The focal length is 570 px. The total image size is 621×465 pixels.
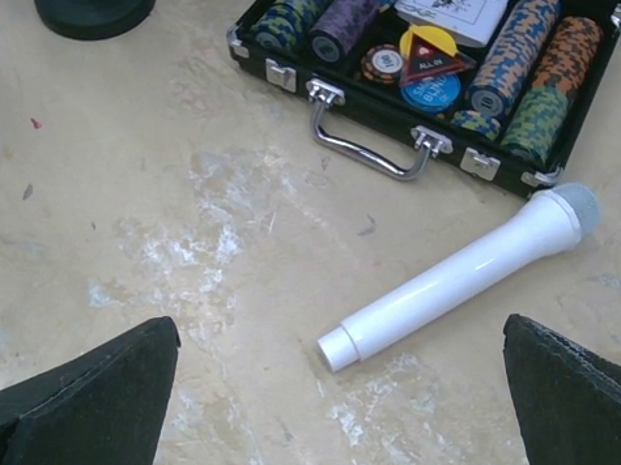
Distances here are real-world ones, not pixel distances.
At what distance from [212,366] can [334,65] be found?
27.4 centimetres

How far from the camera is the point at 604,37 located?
1.632 ft

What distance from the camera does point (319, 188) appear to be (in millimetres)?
463

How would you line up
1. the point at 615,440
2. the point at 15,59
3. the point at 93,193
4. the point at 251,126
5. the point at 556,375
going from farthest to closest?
the point at 15,59, the point at 251,126, the point at 93,193, the point at 556,375, the point at 615,440

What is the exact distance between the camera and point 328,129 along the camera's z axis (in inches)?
19.28

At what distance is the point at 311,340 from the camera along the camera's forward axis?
1.326 ft

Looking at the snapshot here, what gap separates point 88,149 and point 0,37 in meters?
0.160

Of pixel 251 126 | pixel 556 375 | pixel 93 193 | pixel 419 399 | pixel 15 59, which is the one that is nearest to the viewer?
pixel 556 375

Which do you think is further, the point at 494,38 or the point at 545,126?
the point at 494,38

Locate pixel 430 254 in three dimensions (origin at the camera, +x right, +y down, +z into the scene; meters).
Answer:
(0.094, 0.017, 0.435)

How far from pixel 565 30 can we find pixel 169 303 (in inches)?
15.93

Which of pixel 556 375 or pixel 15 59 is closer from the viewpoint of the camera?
pixel 556 375

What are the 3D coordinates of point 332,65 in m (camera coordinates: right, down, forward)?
(0.020, -0.144, 0.501)

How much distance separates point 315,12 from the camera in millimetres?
508

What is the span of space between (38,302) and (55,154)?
129 mm

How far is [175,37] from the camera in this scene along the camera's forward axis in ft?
1.774

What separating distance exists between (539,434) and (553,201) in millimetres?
320

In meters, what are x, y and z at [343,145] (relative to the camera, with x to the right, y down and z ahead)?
(0.028, -0.071, 0.472)

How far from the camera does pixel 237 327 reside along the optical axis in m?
0.409

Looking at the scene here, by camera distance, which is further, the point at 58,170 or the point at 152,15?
the point at 152,15

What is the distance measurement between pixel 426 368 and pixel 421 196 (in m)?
0.142

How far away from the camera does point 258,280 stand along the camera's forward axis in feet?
1.399

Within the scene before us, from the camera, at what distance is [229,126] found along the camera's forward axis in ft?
1.617
